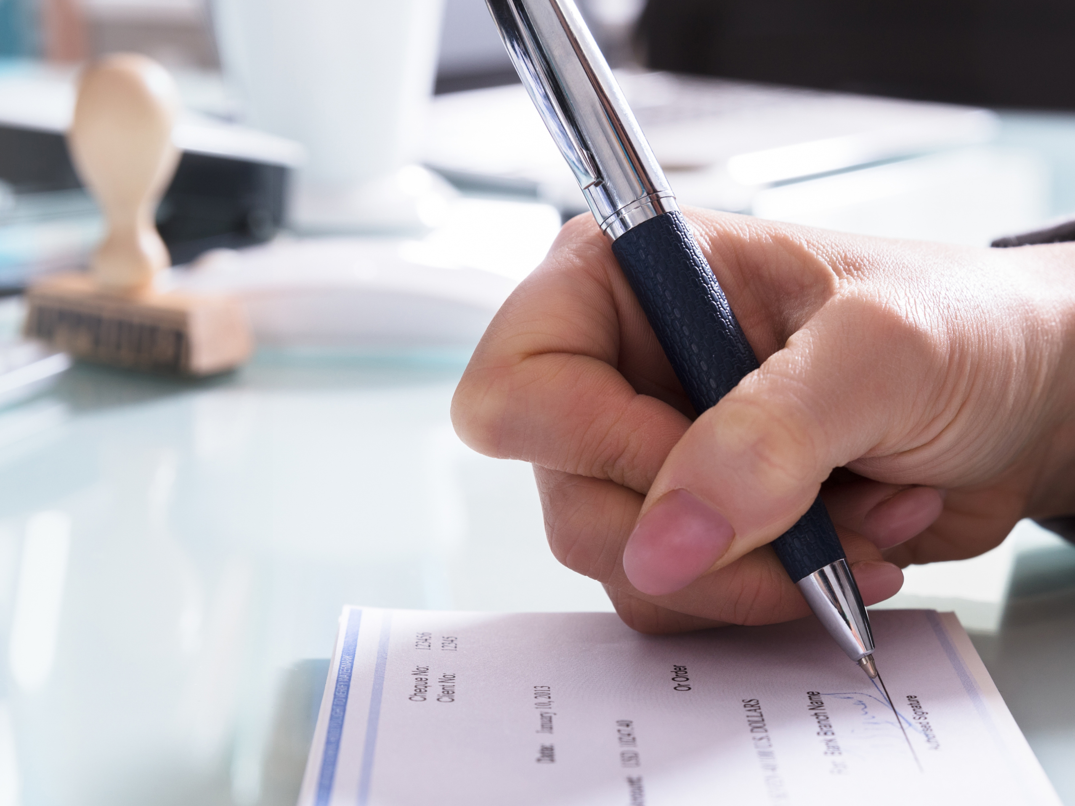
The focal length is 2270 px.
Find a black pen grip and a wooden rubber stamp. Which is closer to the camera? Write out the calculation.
Black pen grip: at (709, 352), depth: about 34.8 cm
Wooden rubber stamp: at (132, 240), depth: about 50.8 cm
Comparison: 34.8 < 50.8
Answer: black pen grip
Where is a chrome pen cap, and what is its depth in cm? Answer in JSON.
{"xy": [566, 76], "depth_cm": 35.7}
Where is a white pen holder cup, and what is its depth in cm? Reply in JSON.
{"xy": [335, 39], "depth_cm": 61.8}
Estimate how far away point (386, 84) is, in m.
0.625
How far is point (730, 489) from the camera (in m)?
0.328
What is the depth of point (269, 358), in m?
0.524
